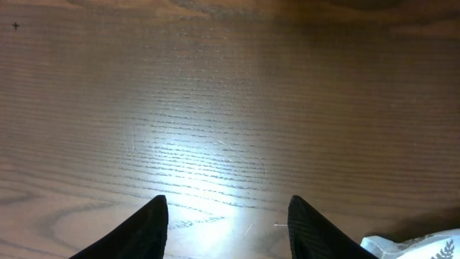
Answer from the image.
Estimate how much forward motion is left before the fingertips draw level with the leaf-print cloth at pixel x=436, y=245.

around 71 millimeters

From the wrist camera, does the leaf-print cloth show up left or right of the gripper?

right

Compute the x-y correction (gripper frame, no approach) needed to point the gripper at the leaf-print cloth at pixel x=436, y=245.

182 millimeters right, 106 millimeters down

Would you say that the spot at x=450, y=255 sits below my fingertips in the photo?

yes

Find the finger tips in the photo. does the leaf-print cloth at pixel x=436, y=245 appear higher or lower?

lower

